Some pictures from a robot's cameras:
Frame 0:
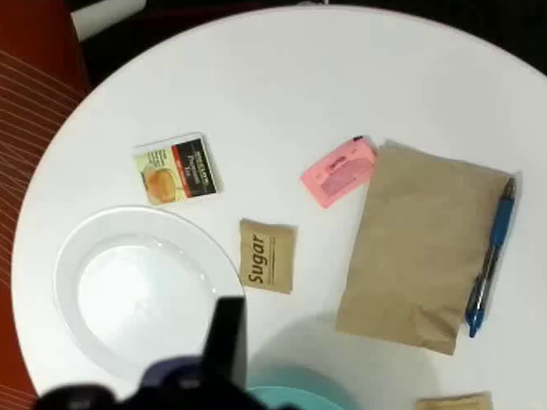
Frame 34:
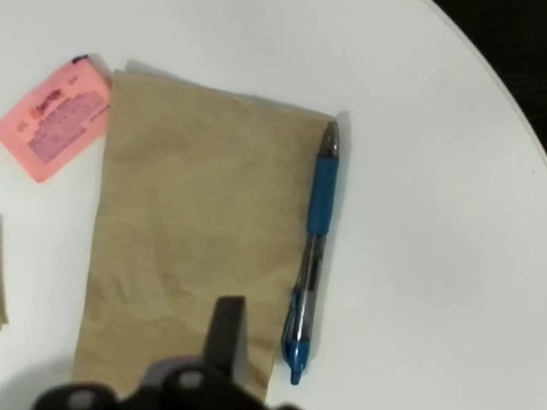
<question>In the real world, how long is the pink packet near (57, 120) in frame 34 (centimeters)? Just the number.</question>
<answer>6.1</answer>
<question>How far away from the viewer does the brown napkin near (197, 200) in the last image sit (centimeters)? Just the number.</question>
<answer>29.4</answer>
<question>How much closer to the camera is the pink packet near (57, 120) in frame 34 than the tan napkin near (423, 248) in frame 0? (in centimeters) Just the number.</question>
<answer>20.6</answer>
